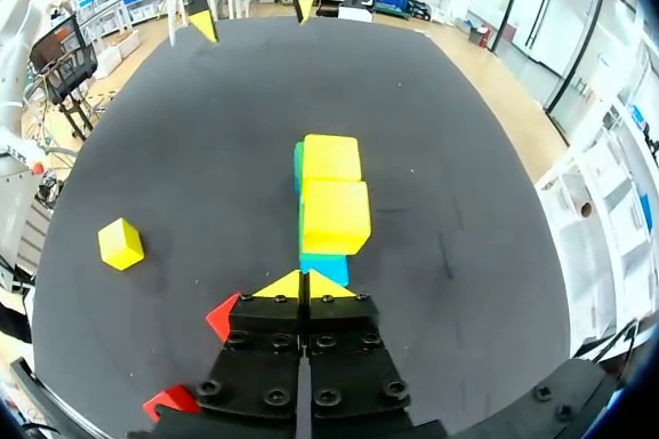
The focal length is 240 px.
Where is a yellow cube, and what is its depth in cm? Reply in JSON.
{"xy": [337, 228], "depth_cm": 10.8}
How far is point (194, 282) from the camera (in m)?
0.167
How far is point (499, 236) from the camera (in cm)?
20.0
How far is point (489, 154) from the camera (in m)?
0.266
